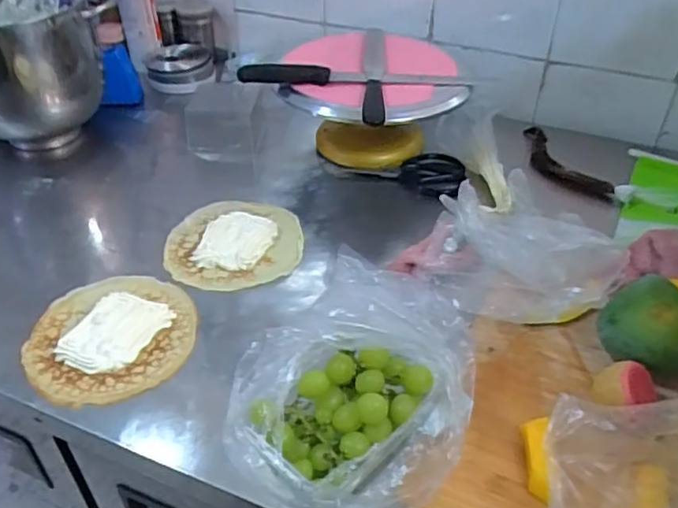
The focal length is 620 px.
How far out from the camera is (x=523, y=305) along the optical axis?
0.650 meters

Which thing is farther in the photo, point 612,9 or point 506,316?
point 612,9

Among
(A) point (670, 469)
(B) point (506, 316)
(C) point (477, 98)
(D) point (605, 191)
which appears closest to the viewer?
(A) point (670, 469)

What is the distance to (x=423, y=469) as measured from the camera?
0.509 metres

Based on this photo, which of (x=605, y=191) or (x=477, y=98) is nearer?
(x=605, y=191)

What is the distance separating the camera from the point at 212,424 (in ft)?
1.919

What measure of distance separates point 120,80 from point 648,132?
2.840 ft

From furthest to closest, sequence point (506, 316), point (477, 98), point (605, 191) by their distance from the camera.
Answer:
point (477, 98), point (605, 191), point (506, 316)

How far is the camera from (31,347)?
0.653 m

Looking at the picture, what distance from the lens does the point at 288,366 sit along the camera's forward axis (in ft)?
1.857

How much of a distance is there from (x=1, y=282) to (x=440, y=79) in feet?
2.106

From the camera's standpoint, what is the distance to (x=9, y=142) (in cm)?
91.6

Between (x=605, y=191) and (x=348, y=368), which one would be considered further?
(x=605, y=191)

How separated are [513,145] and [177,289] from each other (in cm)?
59.5

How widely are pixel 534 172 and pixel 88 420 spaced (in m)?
0.706

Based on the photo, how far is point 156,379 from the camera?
62.9cm

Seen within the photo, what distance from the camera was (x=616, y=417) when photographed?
0.494 meters

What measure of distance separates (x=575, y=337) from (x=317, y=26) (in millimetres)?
731

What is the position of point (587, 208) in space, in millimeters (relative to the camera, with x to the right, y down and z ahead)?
(354, -65, 877)

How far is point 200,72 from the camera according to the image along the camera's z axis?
108.7 centimetres

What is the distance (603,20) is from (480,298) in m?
0.532

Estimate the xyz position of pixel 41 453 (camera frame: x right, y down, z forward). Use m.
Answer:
(-0.335, 0.225, 0.708)

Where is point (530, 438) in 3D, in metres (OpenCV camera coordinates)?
(0.166, 0.160, 0.537)
